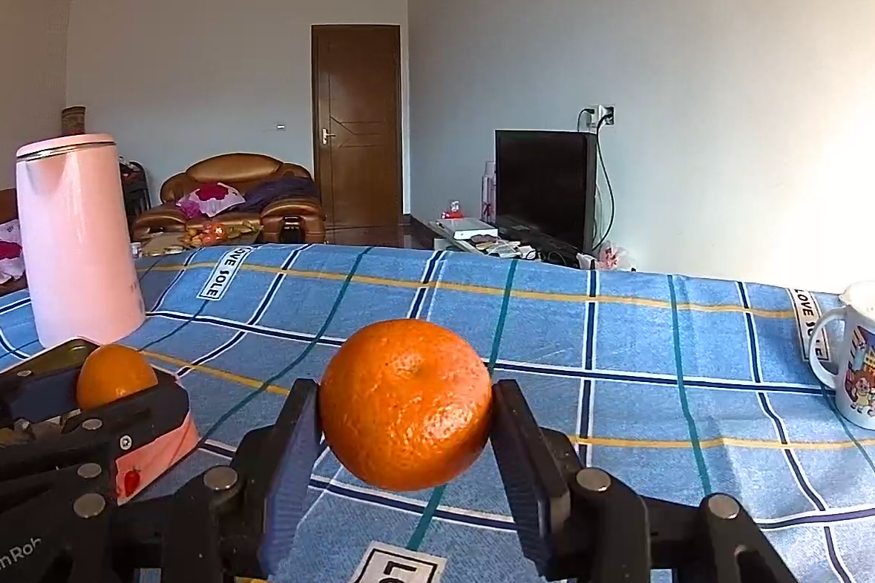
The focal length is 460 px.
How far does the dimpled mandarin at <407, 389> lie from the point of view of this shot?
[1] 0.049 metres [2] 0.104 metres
2
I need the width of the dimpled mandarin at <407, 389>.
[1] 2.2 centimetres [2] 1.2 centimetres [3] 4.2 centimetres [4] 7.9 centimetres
3
